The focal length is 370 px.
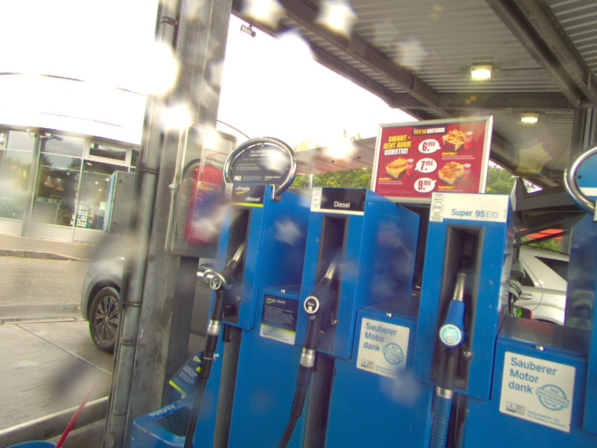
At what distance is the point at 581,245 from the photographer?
114 cm

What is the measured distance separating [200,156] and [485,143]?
1.36 metres

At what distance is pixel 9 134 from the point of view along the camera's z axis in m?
13.9

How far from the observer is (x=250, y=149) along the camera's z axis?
1510 millimetres

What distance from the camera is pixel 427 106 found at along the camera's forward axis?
4.56 ft

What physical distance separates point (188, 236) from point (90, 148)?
45.3 ft

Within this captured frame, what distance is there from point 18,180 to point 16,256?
11.8 m

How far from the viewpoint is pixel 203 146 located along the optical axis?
6.51ft

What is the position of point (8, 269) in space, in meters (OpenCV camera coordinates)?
(-5.96, 0.91, 7.82)

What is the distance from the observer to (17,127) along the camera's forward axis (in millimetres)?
13702

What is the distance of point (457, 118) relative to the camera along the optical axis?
1149 mm

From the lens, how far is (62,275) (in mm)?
8008

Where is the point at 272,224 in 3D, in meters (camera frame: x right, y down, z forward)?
(-0.10, 0.00, 1.39)

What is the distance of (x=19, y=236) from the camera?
13201 millimetres

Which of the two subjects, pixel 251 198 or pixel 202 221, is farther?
pixel 202 221

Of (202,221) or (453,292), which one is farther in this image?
(453,292)

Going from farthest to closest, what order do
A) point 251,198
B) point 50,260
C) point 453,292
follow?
1. point 50,260
2. point 453,292
3. point 251,198

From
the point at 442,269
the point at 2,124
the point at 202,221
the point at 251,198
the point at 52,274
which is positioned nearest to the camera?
the point at 251,198

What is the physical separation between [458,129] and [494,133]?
0.11m

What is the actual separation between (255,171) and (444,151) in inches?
28.3

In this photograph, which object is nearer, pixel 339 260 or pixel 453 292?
pixel 339 260

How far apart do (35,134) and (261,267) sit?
13.9 metres

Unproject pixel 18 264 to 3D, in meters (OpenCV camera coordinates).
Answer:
(-6.35, 0.88, 8.61)
